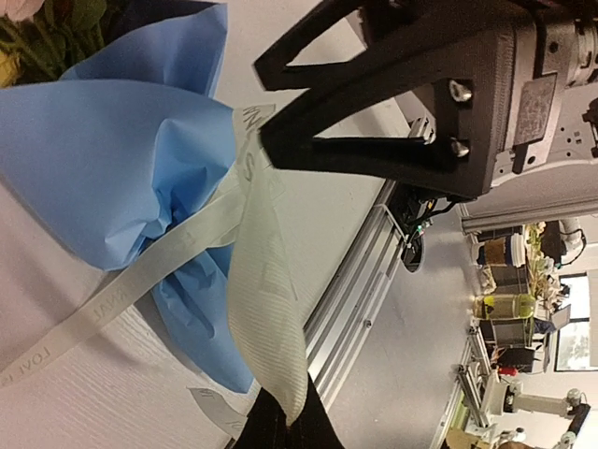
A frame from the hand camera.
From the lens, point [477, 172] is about 9.3 cm away.
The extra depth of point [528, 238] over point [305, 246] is 50.7 cm.
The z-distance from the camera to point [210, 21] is 21.7 cm.
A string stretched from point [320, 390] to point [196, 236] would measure 26.1 cm.
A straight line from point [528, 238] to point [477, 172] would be 109.9 cm long.
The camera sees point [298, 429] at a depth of 6.1 cm.
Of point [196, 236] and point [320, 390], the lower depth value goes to point [196, 236].
